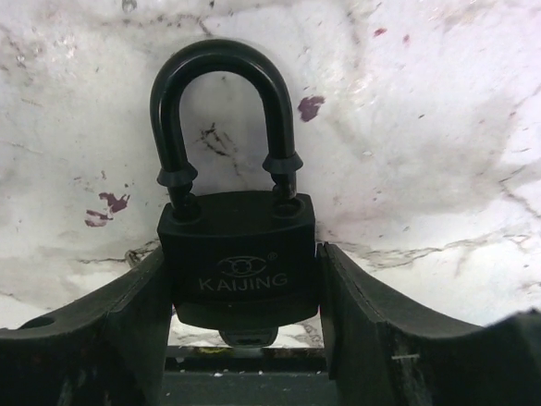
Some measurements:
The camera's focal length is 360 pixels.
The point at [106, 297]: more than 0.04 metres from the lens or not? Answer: yep
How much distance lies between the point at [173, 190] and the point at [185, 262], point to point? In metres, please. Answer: Around 0.025 metres.
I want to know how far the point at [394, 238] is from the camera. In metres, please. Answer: Its depth is about 0.161 metres.
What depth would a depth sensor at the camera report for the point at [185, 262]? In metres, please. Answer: I'd estimate 0.122 metres.
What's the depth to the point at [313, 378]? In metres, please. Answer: 0.230 metres or so.
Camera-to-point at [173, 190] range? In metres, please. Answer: 0.116 metres.
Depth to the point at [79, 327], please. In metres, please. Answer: 0.066 metres, roughly.
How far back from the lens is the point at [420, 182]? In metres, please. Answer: 0.144 metres.
